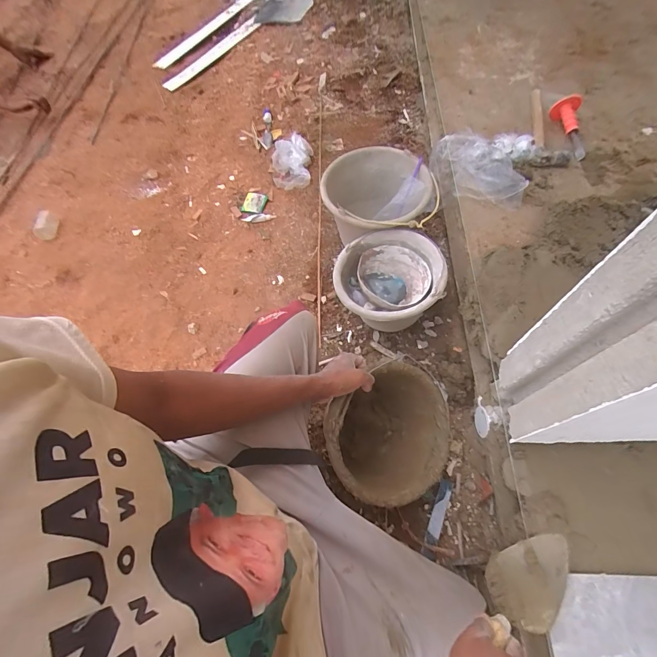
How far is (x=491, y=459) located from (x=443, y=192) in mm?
697

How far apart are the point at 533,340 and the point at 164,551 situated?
51.7cm

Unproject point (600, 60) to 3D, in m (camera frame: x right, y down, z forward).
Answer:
(0.909, -0.897, 1.166)

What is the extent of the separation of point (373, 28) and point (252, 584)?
6.943 ft

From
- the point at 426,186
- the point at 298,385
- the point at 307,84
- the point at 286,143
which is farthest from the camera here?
the point at 307,84

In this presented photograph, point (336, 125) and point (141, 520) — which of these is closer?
point (141, 520)

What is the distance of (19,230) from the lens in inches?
48.74

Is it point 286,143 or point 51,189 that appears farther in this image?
point 51,189

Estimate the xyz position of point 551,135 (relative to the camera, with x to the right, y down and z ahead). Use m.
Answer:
(0.634, -0.548, 0.992)

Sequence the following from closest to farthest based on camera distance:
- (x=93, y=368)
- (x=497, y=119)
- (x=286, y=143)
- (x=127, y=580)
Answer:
(x=127, y=580) → (x=93, y=368) → (x=497, y=119) → (x=286, y=143)

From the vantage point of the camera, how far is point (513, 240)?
0.86 metres

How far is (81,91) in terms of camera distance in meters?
1.76

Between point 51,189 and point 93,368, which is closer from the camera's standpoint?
point 93,368

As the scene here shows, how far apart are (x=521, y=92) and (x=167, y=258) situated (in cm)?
121.0

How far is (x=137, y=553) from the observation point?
0.21 m

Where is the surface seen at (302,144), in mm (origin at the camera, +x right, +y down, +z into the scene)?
(-89, -632, 1198)

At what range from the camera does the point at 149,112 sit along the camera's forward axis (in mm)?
1518

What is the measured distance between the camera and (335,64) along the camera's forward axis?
149.8 cm

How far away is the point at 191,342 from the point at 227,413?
23.70 inches

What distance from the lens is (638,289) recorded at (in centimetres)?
32.4

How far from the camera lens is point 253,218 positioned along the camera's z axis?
3.859 ft

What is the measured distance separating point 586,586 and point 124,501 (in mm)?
641

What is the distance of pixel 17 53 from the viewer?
1.63 m
